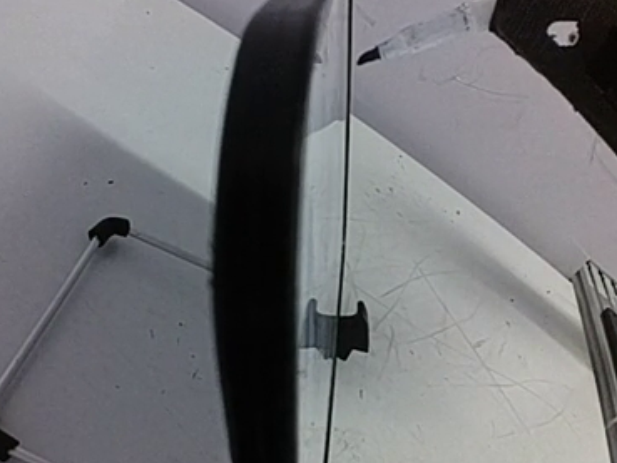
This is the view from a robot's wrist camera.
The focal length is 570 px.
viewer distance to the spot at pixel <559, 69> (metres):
0.164
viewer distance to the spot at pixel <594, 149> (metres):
0.647
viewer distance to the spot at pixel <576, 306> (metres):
0.657
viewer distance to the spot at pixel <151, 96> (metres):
0.468
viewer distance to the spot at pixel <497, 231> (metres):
0.691
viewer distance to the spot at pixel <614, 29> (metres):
0.165
